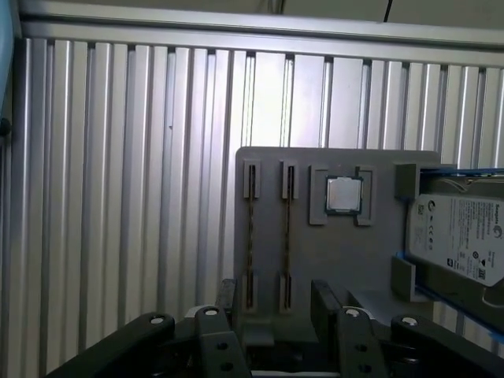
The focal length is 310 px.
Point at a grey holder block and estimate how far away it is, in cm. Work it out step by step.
Location: (403, 271)
Edges: (394, 256), (414, 301)
Size in the image = √((414 - 394)² + (301 - 256)²) = 49 px
Physical size ≈ 4.6 cm
Distance = focal length × physical size / size in the image = 310 × 4.6 / 49 = 29.1 cm
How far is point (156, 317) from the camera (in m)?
0.10
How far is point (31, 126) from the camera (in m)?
0.30
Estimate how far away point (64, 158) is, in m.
0.31
